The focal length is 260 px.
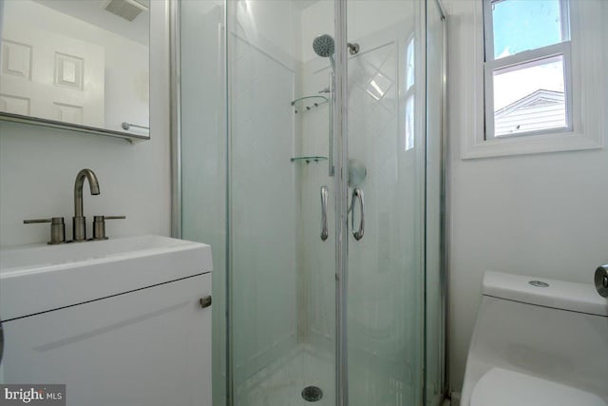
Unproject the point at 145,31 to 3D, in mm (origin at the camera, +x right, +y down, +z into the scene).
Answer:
(-660, -713, 1081)

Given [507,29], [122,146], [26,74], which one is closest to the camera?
[26,74]

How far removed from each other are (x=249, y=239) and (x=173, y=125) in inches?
25.3

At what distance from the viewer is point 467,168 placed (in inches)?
52.6

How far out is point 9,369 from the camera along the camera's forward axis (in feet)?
1.66

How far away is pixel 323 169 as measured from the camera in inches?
38.0

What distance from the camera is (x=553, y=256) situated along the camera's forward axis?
116 centimetres

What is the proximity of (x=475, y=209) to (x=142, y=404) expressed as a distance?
1535 mm

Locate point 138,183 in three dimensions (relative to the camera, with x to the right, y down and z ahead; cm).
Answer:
(-70, -8, 110)

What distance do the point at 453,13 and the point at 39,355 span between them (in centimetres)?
206

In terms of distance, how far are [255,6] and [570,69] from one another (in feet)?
4.61

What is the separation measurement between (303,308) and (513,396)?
0.73 meters

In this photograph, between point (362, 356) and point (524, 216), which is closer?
point (362, 356)

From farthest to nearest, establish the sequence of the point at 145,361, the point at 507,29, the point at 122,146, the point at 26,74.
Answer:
the point at 507,29 → the point at 122,146 → the point at 26,74 → the point at 145,361

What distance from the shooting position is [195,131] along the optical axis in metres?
1.19

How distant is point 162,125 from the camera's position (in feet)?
3.90

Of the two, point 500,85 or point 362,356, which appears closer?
point 362,356

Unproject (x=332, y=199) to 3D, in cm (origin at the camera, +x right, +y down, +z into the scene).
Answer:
(10, -1, 91)

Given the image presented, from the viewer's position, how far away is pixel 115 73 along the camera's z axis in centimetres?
100

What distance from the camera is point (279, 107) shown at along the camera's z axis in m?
1.11

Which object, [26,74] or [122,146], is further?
[122,146]

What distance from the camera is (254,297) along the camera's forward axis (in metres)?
1.11

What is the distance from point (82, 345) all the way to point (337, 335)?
701 millimetres
